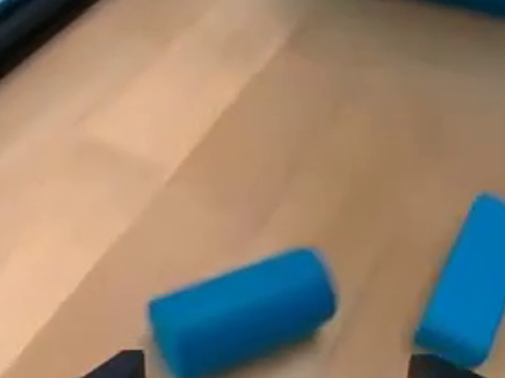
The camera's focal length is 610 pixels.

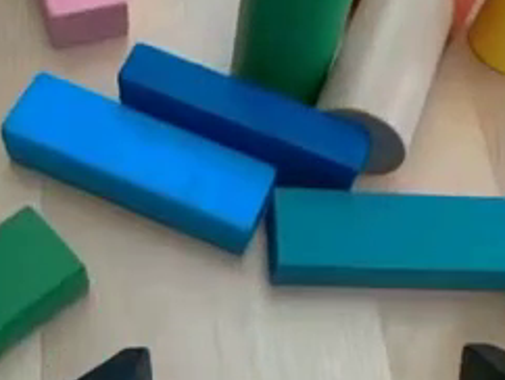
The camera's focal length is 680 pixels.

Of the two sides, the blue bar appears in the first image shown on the right.
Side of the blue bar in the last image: left.
